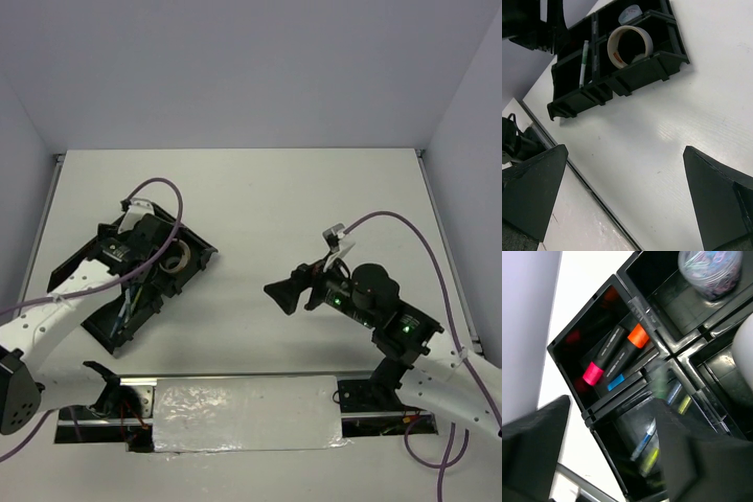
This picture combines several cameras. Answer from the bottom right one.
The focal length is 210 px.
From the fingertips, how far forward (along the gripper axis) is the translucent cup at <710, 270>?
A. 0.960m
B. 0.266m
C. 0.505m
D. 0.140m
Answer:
D.
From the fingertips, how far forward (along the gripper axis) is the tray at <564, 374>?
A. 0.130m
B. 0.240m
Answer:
A.
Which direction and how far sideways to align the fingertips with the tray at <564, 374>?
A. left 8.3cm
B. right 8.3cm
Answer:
A.
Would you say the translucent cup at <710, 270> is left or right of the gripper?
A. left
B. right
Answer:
B.
